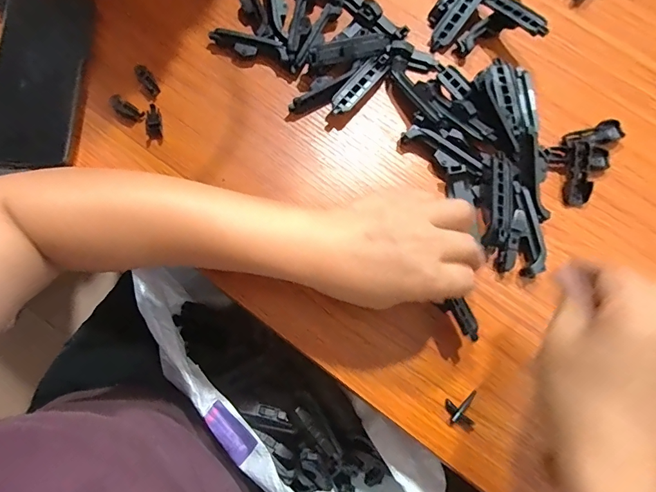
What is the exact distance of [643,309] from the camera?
22.5 centimetres

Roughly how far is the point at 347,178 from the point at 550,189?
0.170 metres

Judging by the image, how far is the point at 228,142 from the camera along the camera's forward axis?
34.9cm

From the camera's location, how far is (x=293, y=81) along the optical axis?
36.7 centimetres

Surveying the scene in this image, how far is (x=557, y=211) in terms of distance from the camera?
1.212 feet

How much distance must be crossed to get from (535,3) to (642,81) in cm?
11.8

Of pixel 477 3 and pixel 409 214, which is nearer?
pixel 409 214

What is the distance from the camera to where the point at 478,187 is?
358 millimetres

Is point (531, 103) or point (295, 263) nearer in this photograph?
point (295, 263)

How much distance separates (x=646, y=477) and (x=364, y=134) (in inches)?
11.05

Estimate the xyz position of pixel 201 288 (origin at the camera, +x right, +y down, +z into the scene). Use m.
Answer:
(-0.157, 0.053, 0.494)

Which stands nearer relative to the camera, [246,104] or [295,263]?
[295,263]

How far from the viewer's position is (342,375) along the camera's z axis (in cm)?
32.1

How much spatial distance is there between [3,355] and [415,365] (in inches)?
35.91

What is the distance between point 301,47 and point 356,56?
0.158 ft

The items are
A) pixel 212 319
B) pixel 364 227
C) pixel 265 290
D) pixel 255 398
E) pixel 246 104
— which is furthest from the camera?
pixel 212 319

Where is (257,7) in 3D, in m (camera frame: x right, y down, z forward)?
(-0.065, -0.214, 0.367)

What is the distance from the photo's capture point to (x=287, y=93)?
1.200ft

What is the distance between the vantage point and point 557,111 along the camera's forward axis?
391mm

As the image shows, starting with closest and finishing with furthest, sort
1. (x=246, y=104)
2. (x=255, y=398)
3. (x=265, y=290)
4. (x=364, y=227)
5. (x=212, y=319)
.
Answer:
(x=364, y=227) < (x=265, y=290) < (x=246, y=104) < (x=255, y=398) < (x=212, y=319)

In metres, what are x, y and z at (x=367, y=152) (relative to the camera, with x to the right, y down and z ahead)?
(0.032, -0.080, 0.364)

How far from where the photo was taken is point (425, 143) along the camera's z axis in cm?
35.9

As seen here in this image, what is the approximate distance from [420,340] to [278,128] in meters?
0.209
